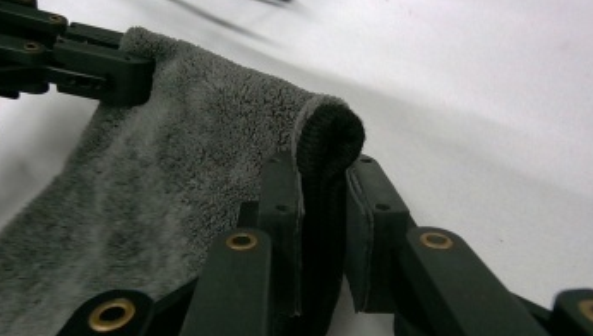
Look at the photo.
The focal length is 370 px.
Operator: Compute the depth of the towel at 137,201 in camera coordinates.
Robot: 14.4cm
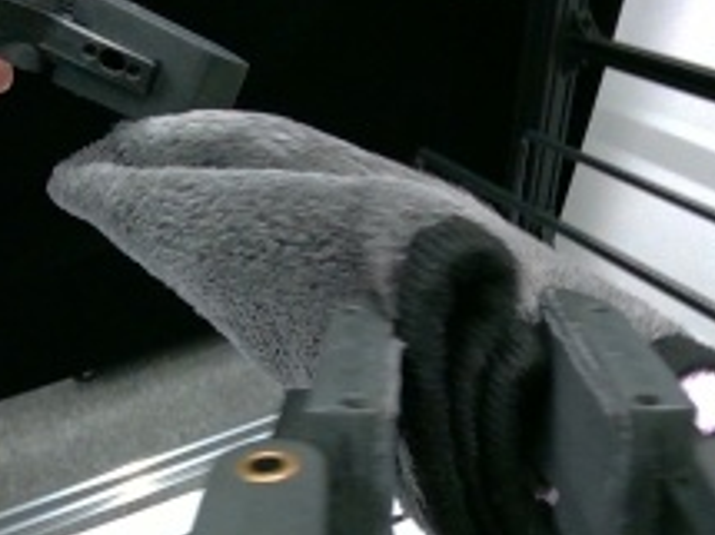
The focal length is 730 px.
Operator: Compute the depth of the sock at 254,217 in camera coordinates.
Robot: 13.1cm
